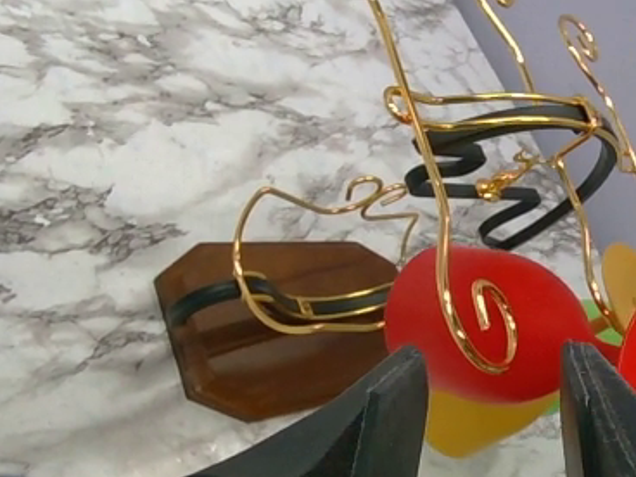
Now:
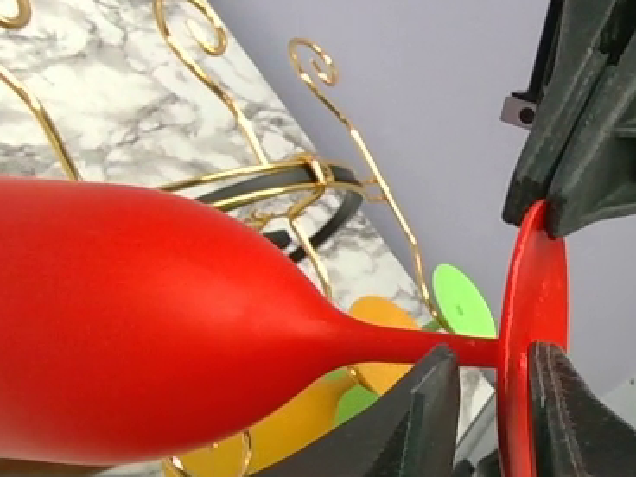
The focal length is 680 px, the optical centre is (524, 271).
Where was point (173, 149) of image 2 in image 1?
hidden
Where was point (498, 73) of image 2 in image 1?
out of view
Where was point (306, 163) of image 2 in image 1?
[580, 104]
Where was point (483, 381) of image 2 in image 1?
out of view
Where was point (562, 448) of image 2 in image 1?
on the gripper
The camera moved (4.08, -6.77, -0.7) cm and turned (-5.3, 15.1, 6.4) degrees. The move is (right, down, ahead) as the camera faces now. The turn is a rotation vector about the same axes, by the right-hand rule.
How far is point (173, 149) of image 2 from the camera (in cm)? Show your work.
Same point in image 1: hidden, so can't triangulate
Depth: about 71.4 cm
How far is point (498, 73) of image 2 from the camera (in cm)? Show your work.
Same point in image 1: out of view, so can't triangulate
Depth: about 87.1 cm
